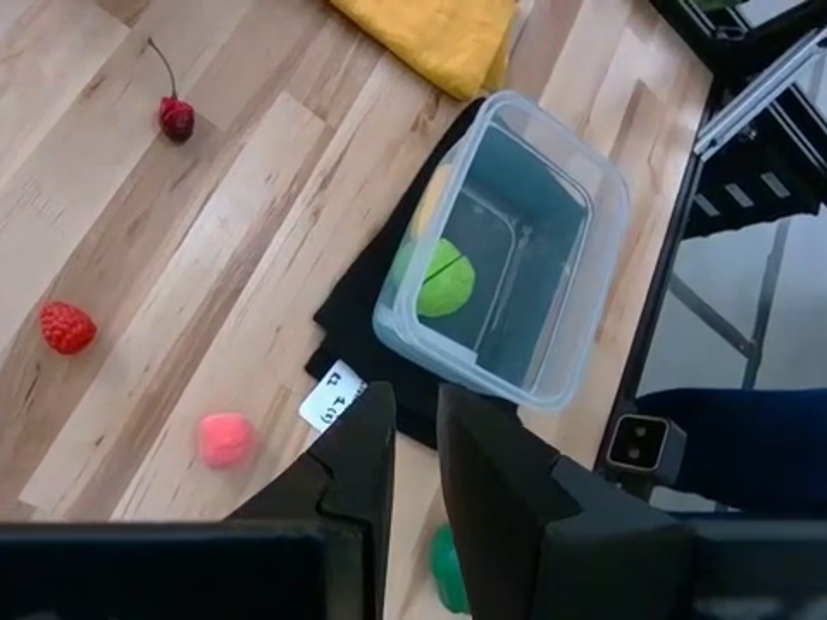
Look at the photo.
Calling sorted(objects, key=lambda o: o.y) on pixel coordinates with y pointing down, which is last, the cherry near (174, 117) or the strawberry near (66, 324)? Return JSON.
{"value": "the strawberry"}

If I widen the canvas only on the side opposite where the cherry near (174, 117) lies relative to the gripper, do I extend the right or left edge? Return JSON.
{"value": "right"}

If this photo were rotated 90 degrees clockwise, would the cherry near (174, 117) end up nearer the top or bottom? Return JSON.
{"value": "top"}

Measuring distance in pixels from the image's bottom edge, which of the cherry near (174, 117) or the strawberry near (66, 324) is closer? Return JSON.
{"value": "the strawberry"}

